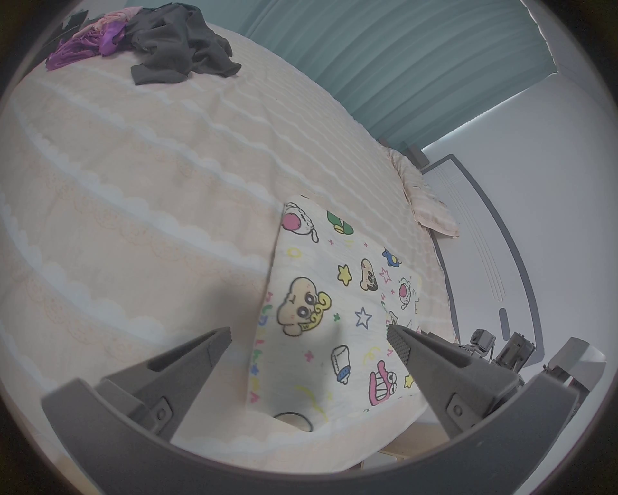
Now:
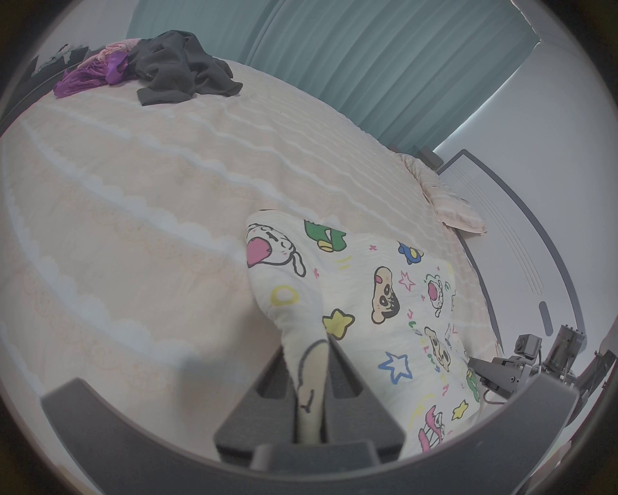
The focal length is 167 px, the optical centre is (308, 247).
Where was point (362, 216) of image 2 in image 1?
[341, 218]
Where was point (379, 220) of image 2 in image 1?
[356, 221]
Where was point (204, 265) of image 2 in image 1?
[206, 266]
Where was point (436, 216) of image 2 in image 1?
[413, 215]
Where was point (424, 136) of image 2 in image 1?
[415, 134]
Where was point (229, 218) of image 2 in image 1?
[226, 222]
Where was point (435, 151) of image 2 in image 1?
[423, 150]
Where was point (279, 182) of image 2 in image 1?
[270, 184]
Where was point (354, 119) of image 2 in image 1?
[348, 107]
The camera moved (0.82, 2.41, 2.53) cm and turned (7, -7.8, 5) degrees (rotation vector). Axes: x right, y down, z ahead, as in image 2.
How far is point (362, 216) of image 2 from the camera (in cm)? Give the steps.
Same point in image 1: (341, 218)
Lens distortion: small
With the camera's turn undone = (341, 218) rotated by (-7, 7.8, -5) degrees = (363, 234)
Shift in y = 234 − 216 = 18 px
Pixels from centre = 234 − 247 = -13 px
Depth = (focal length × move down − pixels from centre × move ahead) ÷ shift = (167 × 2.41 − (-13) × 2.53) ÷ 18 = (402.47 − (-32.89)) ÷ 18 = 435.36 ÷ 18 = 24.2 cm
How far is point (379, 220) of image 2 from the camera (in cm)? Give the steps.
Same point in image 1: (356, 221)
Lens distortion: small
With the camera's turn undone = (356, 221) rotated by (-7, 7.8, -5) degrees = (379, 236)
Shift in y = 236 − 220 = 16 px
Pixels from centre = 236 − 247 = -11 px
Depth = (focal length × move down − pixels from centre × move ahead) ÷ shift = (167 × 2.41 − (-11) × 2.53) ÷ 16 = (402.47 − (-27.83)) ÷ 16 = 430.3 ÷ 16 = 26.9 cm
